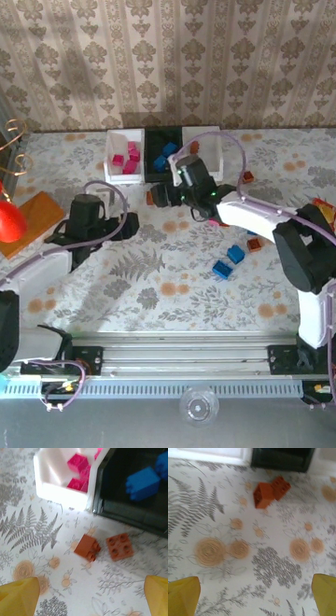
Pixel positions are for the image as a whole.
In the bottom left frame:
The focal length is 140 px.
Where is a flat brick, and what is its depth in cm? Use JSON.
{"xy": [119, 547], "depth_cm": 19.3}
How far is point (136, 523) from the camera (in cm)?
18.9
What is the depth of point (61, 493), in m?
0.235
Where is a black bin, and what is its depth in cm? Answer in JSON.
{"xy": [135, 514], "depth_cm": 18.6}
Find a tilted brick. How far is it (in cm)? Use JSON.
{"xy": [87, 547], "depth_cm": 19.1}
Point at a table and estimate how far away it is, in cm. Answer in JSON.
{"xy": [128, 587], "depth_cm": 18.7}
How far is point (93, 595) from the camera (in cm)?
19.3
